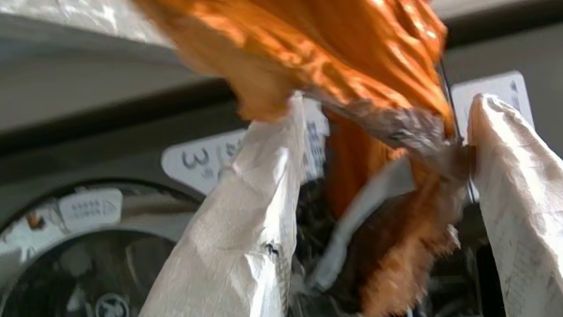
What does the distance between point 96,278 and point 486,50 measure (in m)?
0.655

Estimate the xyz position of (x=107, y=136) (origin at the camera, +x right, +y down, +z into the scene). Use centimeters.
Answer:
(-25.5, -3.4, 77.7)

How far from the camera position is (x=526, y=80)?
536mm

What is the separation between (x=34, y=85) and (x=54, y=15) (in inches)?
20.21

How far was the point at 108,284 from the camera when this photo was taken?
812 millimetres

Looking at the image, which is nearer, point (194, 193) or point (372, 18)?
point (372, 18)

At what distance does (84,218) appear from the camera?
2.552ft

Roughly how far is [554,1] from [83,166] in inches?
26.57

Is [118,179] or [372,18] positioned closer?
[372,18]

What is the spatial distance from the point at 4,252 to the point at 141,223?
218 millimetres

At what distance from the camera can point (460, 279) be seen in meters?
0.260

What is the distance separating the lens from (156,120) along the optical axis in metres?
0.764

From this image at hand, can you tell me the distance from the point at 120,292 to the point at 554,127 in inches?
25.94

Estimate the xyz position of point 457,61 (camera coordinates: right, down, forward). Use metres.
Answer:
(0.204, -0.112, 0.561)

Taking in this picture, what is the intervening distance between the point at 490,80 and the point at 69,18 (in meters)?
0.429

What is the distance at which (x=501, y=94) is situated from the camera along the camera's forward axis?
1.754 feet

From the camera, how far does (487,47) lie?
0.551 meters

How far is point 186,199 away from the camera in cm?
73.4

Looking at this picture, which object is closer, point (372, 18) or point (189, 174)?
point (372, 18)

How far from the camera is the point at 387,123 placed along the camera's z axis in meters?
0.114

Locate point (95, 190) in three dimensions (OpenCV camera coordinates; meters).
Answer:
(-0.269, 0.046, 0.773)
